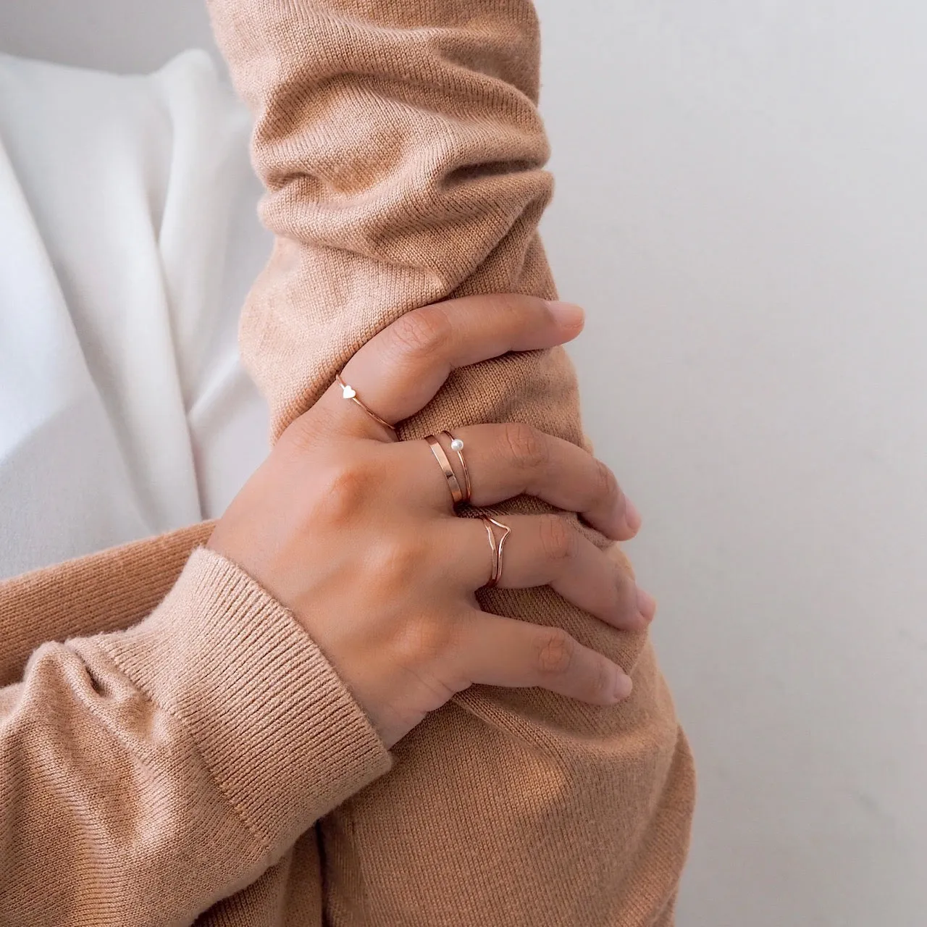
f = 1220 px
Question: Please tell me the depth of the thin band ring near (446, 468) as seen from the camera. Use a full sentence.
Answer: The depth of the thin band ring near (446, 468) is 329 millimetres.

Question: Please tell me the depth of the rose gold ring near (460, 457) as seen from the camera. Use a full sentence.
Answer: The depth of the rose gold ring near (460, 457) is 328 millimetres.

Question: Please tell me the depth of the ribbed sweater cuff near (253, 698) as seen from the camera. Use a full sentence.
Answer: The depth of the ribbed sweater cuff near (253, 698) is 307 millimetres.

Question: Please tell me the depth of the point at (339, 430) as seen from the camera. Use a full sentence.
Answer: The depth of the point at (339, 430) is 337 millimetres.

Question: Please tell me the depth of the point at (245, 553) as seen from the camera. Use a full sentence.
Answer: The depth of the point at (245, 553) is 327 millimetres.

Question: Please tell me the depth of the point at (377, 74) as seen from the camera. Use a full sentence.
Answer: The depth of the point at (377, 74) is 337 millimetres.

